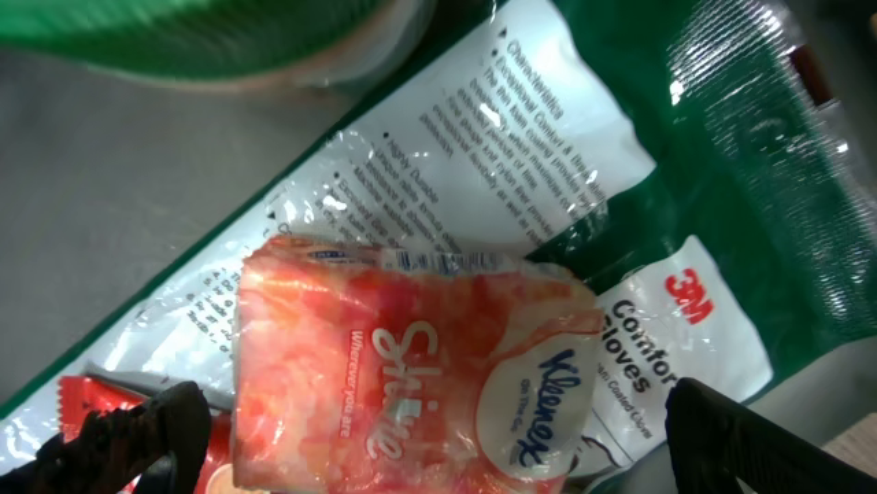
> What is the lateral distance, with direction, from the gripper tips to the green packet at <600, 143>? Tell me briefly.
1.5 inches to the right.
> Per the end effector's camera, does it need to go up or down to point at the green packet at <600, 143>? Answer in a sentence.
Go up.
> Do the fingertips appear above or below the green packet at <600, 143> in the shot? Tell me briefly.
The fingertips appear below the green packet at <600, 143> in the shot.
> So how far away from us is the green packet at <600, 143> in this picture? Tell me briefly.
Roughly 4.0 inches.
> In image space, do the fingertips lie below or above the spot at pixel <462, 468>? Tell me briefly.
The fingertips appear above the spot at pixel <462, 468> in the photo.
